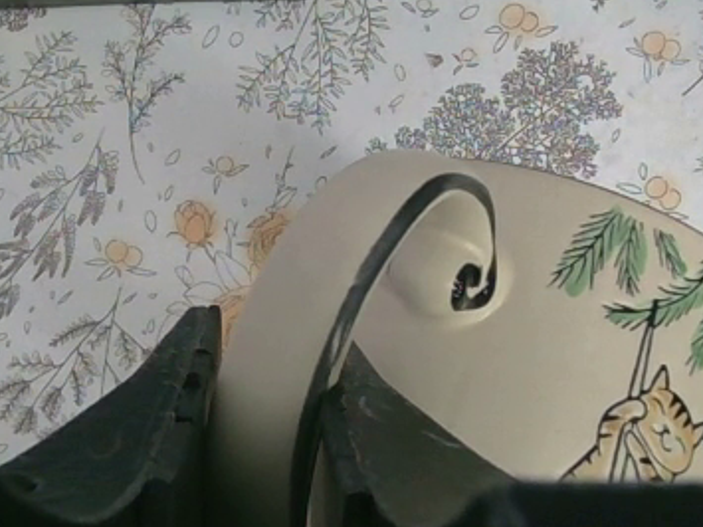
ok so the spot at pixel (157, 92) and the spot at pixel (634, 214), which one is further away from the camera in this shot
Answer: The spot at pixel (157, 92).
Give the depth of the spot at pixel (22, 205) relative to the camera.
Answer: 0.381 m.
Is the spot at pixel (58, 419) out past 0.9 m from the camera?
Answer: No.
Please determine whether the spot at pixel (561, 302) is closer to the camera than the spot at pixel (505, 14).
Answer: Yes.
